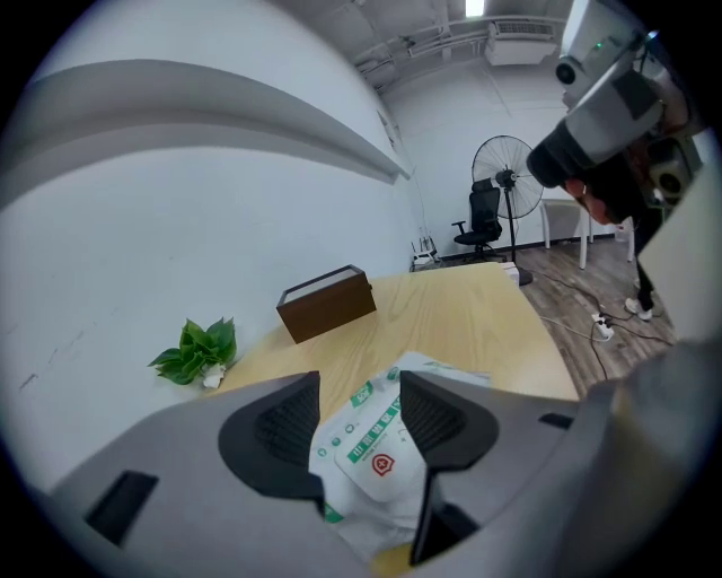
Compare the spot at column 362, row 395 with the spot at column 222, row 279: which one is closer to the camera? The spot at column 362, row 395.
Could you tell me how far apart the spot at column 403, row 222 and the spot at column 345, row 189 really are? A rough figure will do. 127 centimeters.
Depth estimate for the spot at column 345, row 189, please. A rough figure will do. 96 centimeters.
